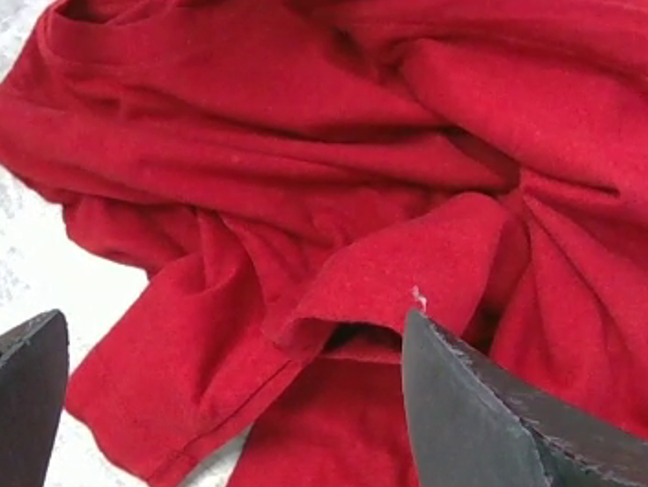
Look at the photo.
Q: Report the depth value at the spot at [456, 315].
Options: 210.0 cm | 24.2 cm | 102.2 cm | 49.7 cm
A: 24.2 cm
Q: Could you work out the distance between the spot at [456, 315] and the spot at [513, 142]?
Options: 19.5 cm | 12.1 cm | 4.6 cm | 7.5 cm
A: 7.5 cm
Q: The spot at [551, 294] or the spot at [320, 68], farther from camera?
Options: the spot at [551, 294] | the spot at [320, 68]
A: the spot at [320, 68]
